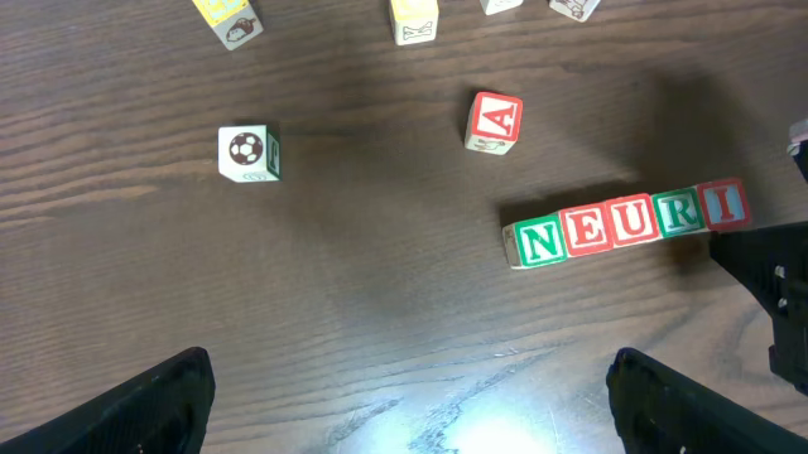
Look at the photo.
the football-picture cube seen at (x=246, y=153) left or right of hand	Left.
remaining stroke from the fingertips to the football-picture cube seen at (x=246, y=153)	0.178 m.
